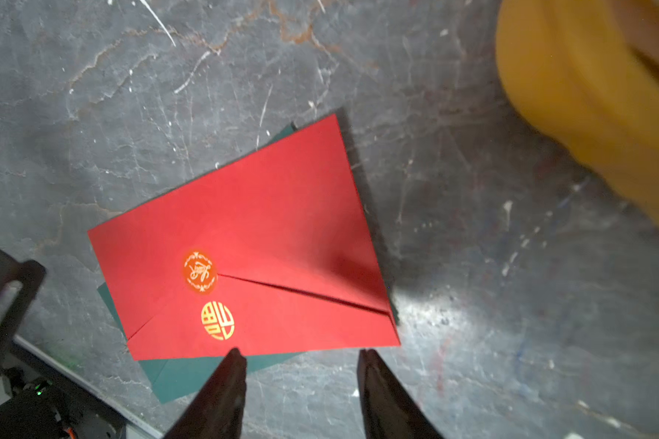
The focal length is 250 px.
Moving your eyes downward from the top of the picture, which do you hit first: the red envelope at pixel (241,262) or the green envelope at pixel (177,376)? Answer: the red envelope
Would an arrow drawn from the gripper pointing away from the green envelope at pixel (177,376) aim to the left or right? Answer: right
From the wrist camera's view, which side of the green envelope at pixel (177,376) faces toward the gripper: left or right? Answer: right
Suppose you stand behind the camera facing the same way. Which shoulder, left or right, is the orange round seal at pixel (199,268) farther from? Answer: right
Sweeping a ruler's edge top-to-bottom across the picture, which object does it meet first, the red envelope at pixel (241,262) or the green envelope at pixel (177,376)? Answer: the red envelope
